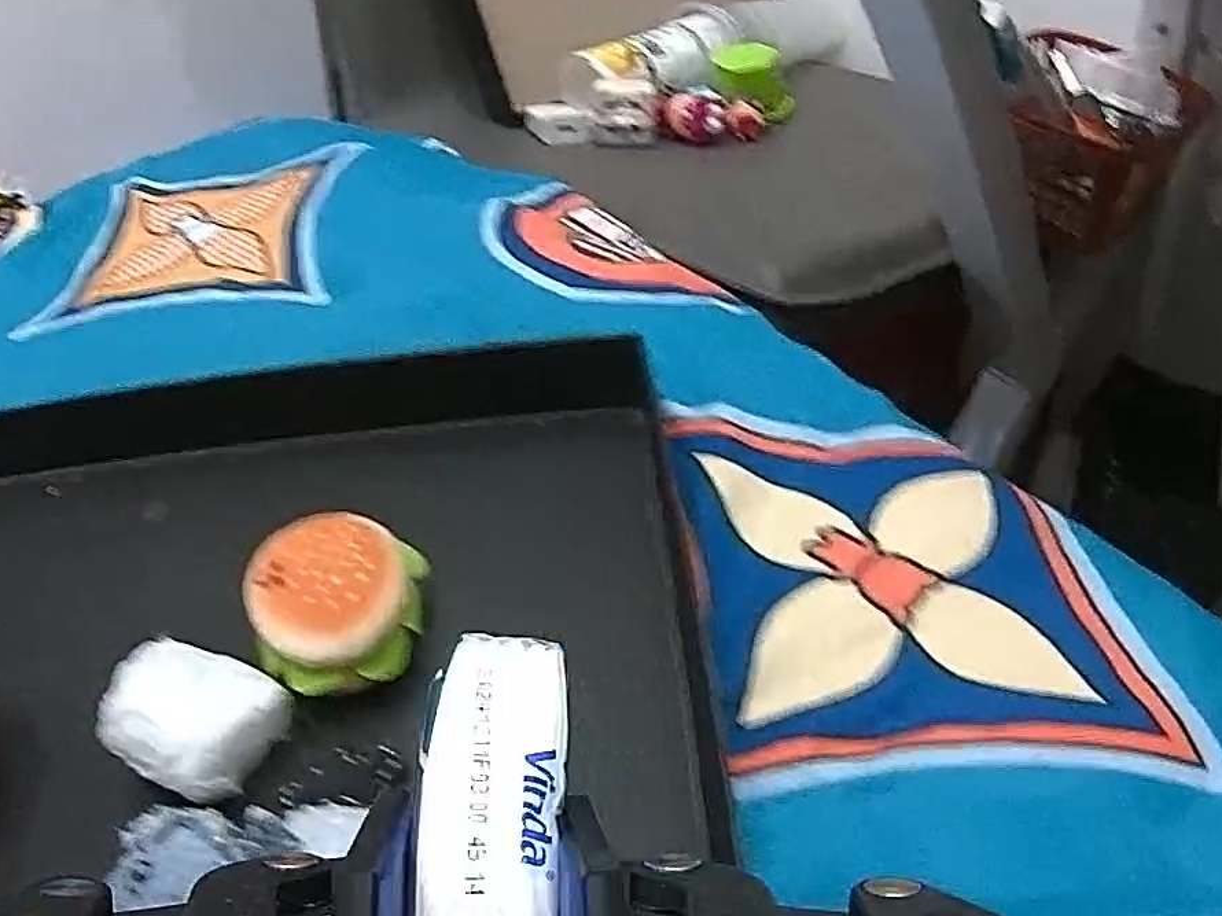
Q: If this scene were split into depth-ordered layers for compositing, would the layer for the soft orange-and-green burger toy sit below the layer for the white Vinda tissue pack?
A: Yes.
Q: Would tapping the shallow black tray at (319, 379) from the left move it closer to the middle of the image?
A: Yes.
Q: In standard image coordinates, is the x value of the soft orange-and-green burger toy less than half the image width?
A: Yes.
Q: If the two objects were slid sideways until they lined up along the camera's line of sight, which would block the other from view, the soft orange-and-green burger toy or the white Vinda tissue pack?
A: The white Vinda tissue pack.
